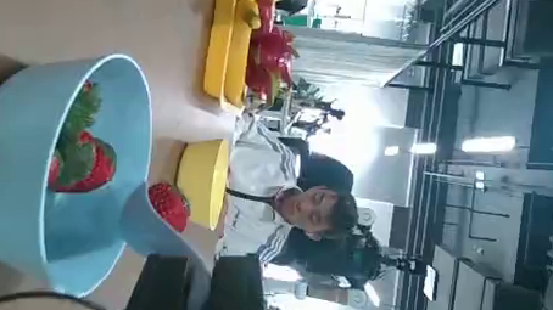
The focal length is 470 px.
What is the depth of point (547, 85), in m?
5.211
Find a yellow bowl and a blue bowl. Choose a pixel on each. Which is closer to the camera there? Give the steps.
Yellow bowl: pixel (201, 179), depth ≈ 55.5 cm
Blue bowl: pixel (61, 238), depth ≈ 25.5 cm
Depths: 25.5 < 55.5
Answer: blue bowl
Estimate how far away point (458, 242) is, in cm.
610.5
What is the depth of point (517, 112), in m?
5.539
